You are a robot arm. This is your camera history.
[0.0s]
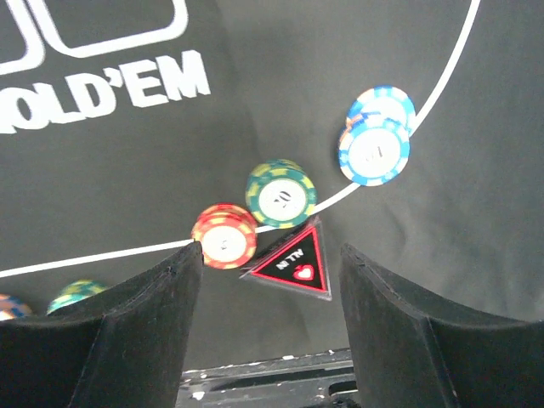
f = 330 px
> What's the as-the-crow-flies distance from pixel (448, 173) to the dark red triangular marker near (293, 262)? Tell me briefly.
Just about 4.6in.
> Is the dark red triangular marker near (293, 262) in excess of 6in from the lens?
yes
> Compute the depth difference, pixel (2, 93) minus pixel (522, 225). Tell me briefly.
Close to -2.0in.
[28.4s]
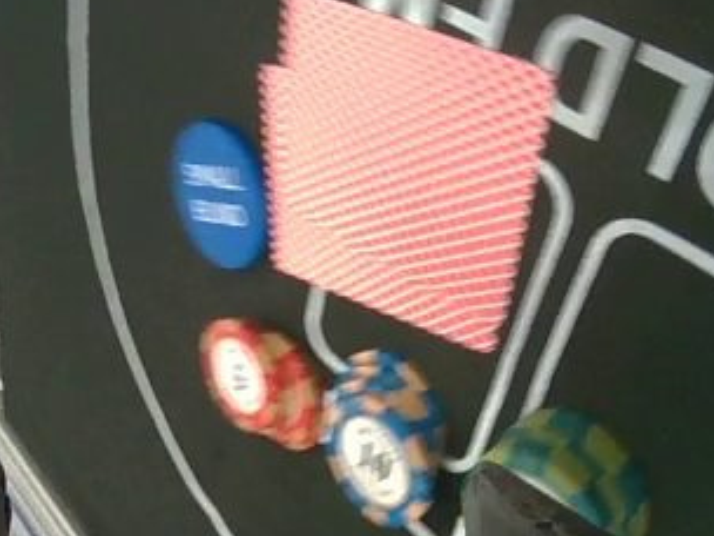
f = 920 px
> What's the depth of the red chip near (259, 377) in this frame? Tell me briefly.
Estimated at 11.7in.
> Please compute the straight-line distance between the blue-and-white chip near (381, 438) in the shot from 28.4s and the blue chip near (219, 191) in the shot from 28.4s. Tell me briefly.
Around 3.9in.
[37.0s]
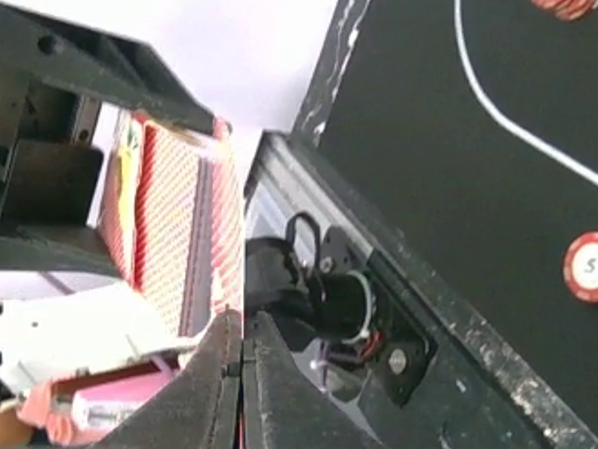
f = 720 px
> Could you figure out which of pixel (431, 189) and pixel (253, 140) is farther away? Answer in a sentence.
Pixel (253, 140) is farther.
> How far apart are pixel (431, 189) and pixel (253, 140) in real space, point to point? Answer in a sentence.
I'd say 13.7in.
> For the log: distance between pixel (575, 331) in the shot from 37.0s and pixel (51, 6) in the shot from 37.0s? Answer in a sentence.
I get 23.0in.
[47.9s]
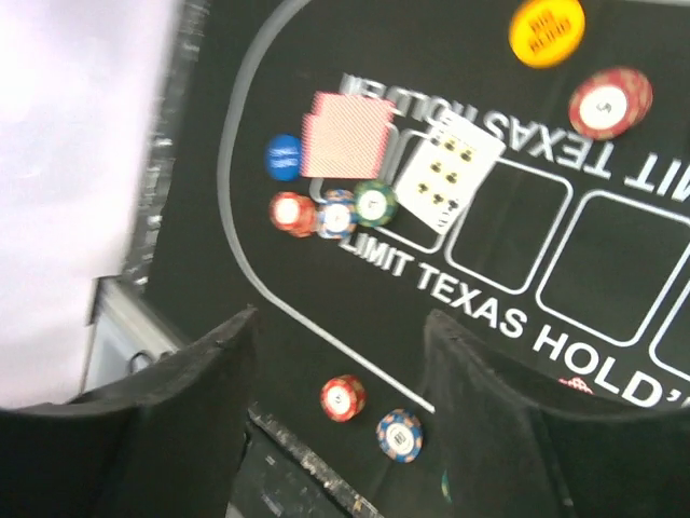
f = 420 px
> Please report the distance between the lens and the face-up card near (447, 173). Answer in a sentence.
The depth is 14.1in.
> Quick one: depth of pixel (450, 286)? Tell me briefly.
Around 14.3in.
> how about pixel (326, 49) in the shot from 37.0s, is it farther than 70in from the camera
no
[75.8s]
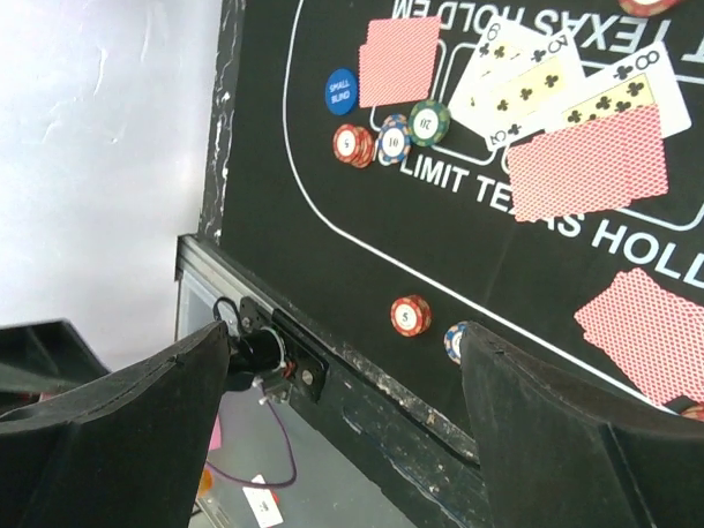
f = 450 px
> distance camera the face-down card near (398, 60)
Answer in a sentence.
That's 17.7in.
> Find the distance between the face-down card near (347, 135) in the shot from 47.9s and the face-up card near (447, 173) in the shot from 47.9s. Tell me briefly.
Roughly 4.5in.
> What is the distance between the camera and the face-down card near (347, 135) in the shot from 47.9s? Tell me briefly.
Around 16.4in.
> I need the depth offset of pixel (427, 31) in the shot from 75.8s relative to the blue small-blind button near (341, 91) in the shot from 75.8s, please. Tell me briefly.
Just about -3.1in.
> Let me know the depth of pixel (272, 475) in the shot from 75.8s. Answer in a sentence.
I'd estimate 29.2in.
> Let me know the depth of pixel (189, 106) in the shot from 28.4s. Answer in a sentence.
Its depth is about 12.2in.
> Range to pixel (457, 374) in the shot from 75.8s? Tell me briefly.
17.9in from the camera.
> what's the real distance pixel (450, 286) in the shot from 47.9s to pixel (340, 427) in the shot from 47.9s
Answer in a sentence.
My estimate is 7.6in.
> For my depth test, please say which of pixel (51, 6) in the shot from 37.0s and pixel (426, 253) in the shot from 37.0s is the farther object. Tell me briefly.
Farther: pixel (51, 6) in the shot from 37.0s
